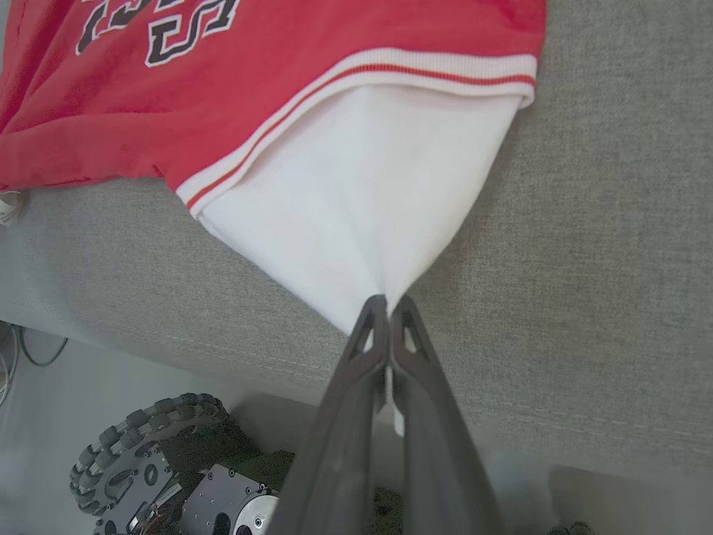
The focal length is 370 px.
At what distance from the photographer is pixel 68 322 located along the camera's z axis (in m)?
0.284

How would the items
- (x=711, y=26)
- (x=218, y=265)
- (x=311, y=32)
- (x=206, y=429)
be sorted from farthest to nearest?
1. (x=206, y=429)
2. (x=218, y=265)
3. (x=311, y=32)
4. (x=711, y=26)

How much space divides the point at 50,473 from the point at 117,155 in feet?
3.026

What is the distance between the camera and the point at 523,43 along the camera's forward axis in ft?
0.366

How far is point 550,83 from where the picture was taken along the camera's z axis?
0.111 m

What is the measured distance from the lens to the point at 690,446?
0.104 metres

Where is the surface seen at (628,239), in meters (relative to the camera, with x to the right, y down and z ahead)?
(0.083, -0.009, 0.102)

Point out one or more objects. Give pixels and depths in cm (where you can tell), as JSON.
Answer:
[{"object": "dark cable", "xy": [38, 364]}, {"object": "pale floor", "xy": [98, 379], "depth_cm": 74.8}]

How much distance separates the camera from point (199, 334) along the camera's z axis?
0.700ft

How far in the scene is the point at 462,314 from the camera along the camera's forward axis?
133 millimetres

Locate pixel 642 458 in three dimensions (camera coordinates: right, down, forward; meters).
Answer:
(0.098, 0.066, 0.112)

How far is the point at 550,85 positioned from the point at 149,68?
0.683ft

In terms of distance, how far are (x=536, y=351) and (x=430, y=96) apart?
0.095m

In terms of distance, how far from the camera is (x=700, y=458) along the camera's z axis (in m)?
0.103

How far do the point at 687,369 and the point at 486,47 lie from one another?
0.398ft

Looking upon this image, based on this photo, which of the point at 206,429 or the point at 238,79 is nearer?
the point at 238,79

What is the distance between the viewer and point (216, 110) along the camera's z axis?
175 mm

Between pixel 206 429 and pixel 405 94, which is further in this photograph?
pixel 206 429
